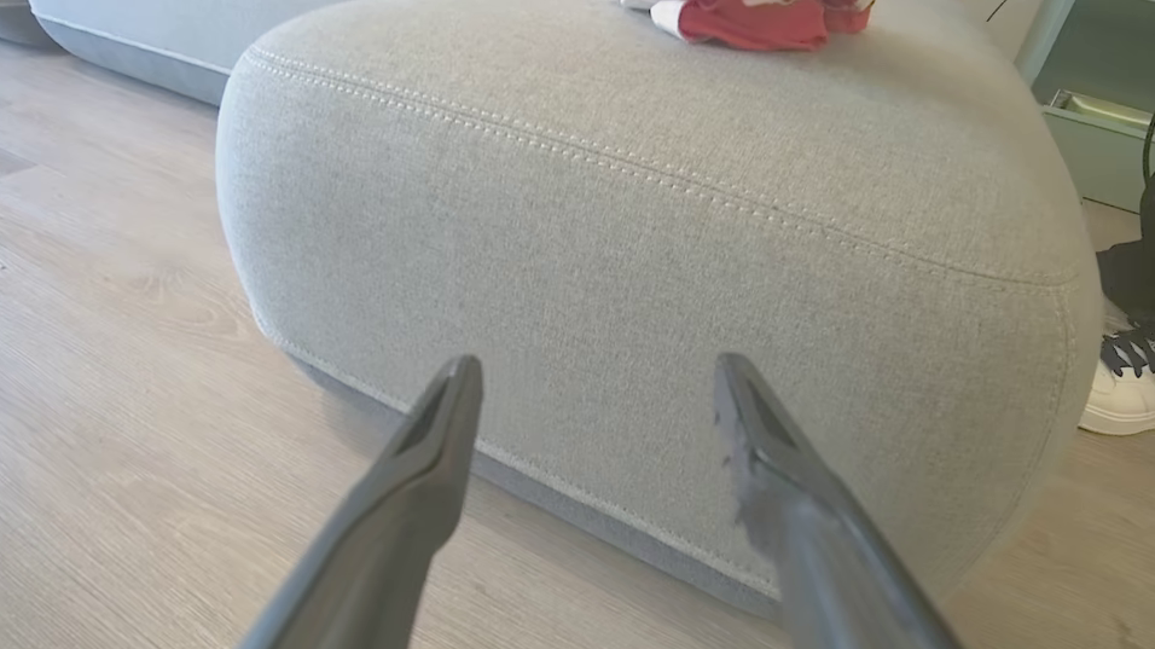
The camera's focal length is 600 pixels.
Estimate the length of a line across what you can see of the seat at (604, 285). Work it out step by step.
Actual span ≈ 53.4 cm
Edges: (234, 261), (1100, 318)
Span in the image = sqrt((1100 - 234)^2 + (318 - 261)^2) = 868 px
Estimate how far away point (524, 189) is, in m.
0.306
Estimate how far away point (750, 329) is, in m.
0.276
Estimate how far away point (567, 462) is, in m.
0.378
